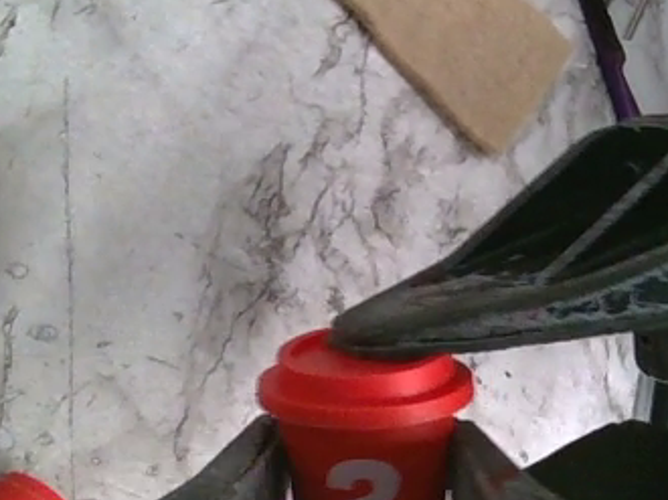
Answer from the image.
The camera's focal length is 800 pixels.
<question>the depth at point (482, 407)?
(A) 0.589 m
(B) 1.808 m
(C) 1.032 m
(D) 0.337 m</question>
<answer>D</answer>
<question>What depth would a depth sensor at the camera report for point (604, 167)?
(A) 0.163 m
(B) 0.114 m
(C) 0.080 m</question>
<answer>A</answer>
<question>What distance separates point (150, 169) from the camera?
(A) 0.300 m
(B) 0.659 m
(C) 1.450 m
(D) 0.136 m</question>
<answer>A</answer>
